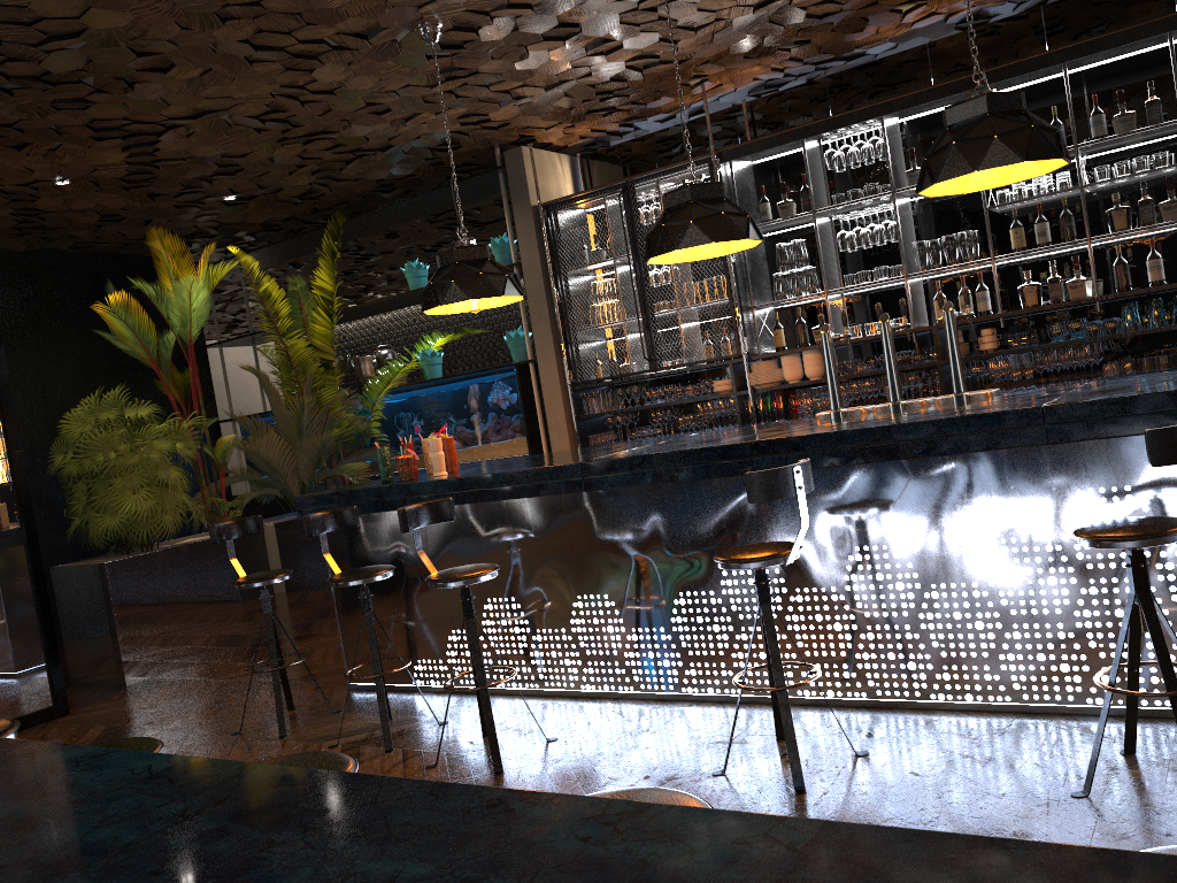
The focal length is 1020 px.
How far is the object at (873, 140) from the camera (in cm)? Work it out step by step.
Opposite edges: (877, 123), (882, 161)
Actual size ≈ 25.5 cm
Size in pixels = sqrt((882 - 877)^2 + (161 - 123)^2) = 38 px
Distance from the camera = focal length * actual size / size in pixels = 1020 * 25.5 / 38 = 684.5 cm
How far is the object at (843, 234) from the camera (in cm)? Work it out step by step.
Opposite edges: (843, 215), (843, 252)
Actual size ≈ 26.1 cm
Size in pixels = 252 - 215 = 37 px
Distance from the camera = focal length * actual size / size in pixels = 1020 * 26.1 / 37 = 719.5 cm
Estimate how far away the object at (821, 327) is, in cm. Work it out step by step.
Opposite edges: (820, 305), (817, 343)
Actual size ≈ 27.4 cm
Size in pixels = sqrt((820 - 817)^2 + (343 - 305)^2) = 38 px
Distance from the camera = focal length * actual size / size in pixels = 1020 * 27.4 / 38 = 735.5 cm
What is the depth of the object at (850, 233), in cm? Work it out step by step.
Opposite edges: (848, 218), (852, 253)
Actual size ≈ 24.6 cm
Size in pixels = sqrt((852 - 848)^2 + (253 - 218)^2) = 35 px
Distance from the camera = focal length * actual size / size in pixels = 1020 * 24.6 / 35 = 716.9 cm
